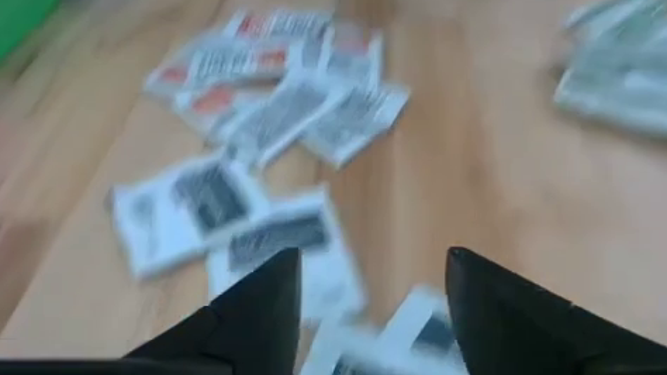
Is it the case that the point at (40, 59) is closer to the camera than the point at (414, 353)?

No

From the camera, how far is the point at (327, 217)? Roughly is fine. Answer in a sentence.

Its depth is about 18 centimeters.

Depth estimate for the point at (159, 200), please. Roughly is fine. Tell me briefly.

Around 19 centimeters.

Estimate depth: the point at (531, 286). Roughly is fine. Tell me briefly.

Maybe 8 centimeters.

